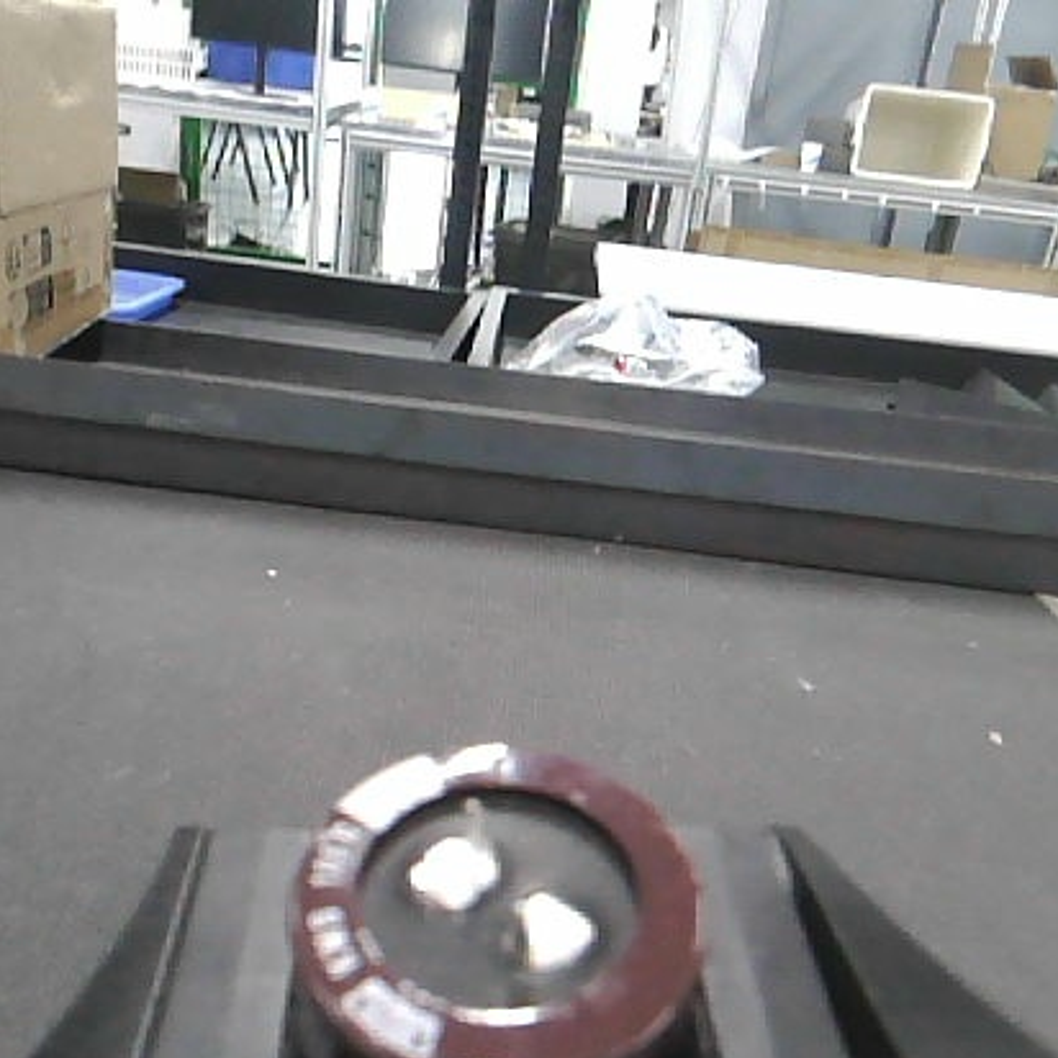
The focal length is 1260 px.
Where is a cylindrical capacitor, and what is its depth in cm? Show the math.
Pixel: (496, 923)
Edge pixels: (299, 988), (692, 988)
Span in pixels = 692 - 299 = 393 px
True span: about 2.8 cm
Depth = focal length * true span / span in pixels = 1260 * 2.8 / 393 = 9.0 cm
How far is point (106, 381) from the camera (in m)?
0.803
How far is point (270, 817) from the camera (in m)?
0.510
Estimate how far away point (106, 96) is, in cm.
97.3
